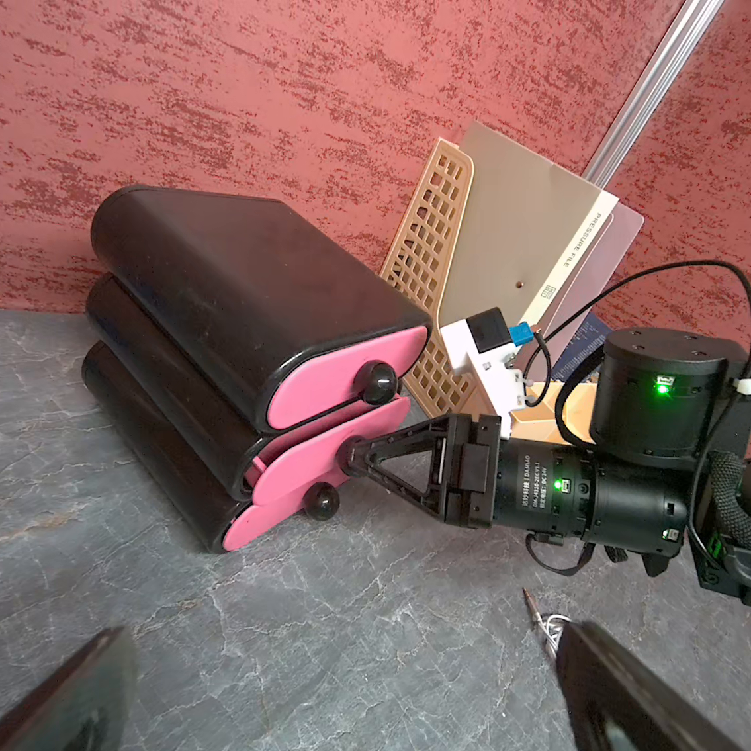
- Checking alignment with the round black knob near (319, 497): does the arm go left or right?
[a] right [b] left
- [b] left
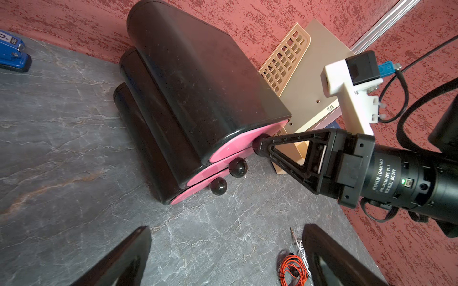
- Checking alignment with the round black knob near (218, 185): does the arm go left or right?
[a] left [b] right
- [a] left
